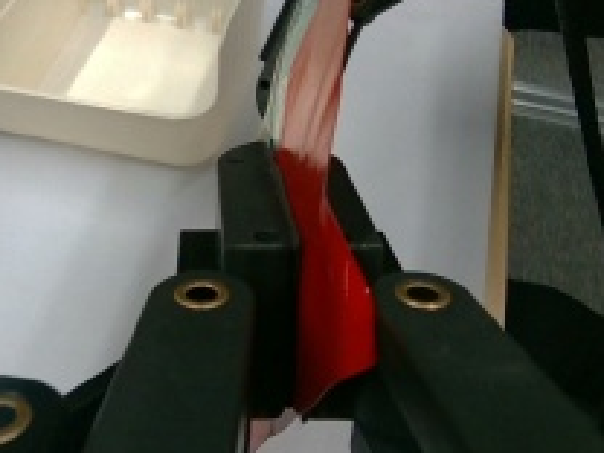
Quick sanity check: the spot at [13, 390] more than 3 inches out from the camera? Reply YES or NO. NO
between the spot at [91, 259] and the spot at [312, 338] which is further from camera the spot at [91, 259]
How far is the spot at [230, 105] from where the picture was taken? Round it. about 14 inches
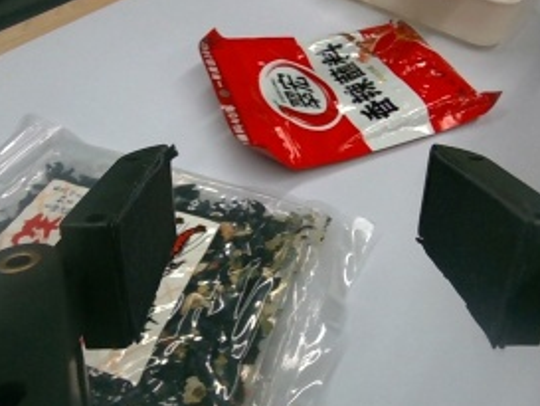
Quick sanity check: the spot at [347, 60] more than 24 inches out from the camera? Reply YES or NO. NO
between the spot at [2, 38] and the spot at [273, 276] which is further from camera the spot at [2, 38]
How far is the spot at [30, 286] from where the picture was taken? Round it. about 3 inches
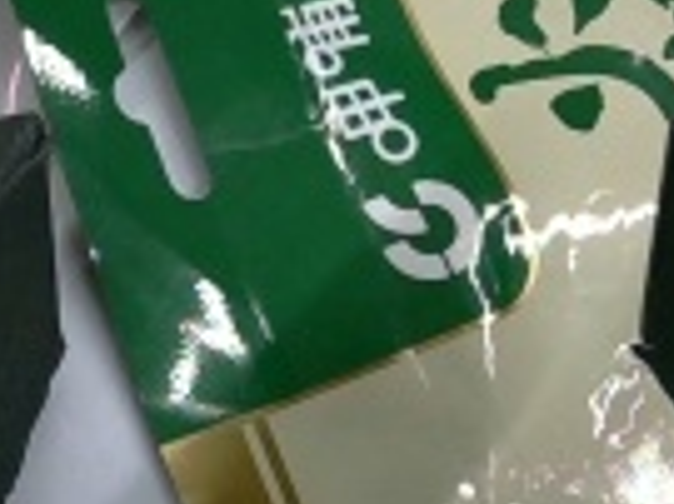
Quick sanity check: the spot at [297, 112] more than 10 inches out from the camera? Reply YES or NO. NO
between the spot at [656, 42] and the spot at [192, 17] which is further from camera the spot at [656, 42]
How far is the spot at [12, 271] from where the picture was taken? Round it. about 3 inches
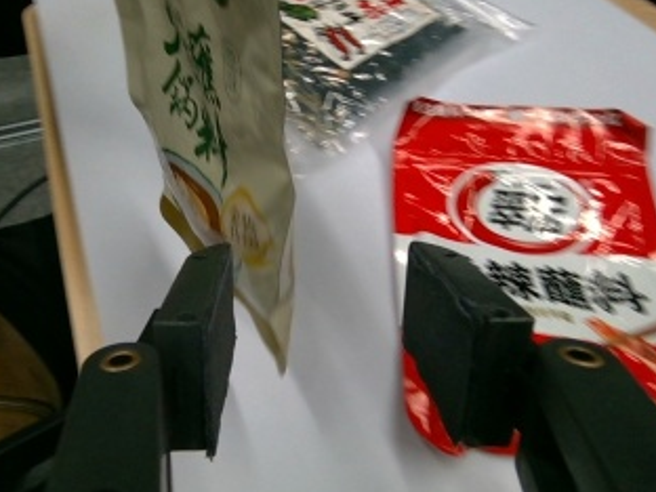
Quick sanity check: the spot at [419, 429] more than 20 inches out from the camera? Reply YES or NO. NO
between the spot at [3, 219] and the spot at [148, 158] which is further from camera the spot at [3, 219]
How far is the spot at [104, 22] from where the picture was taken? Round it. about 15 inches
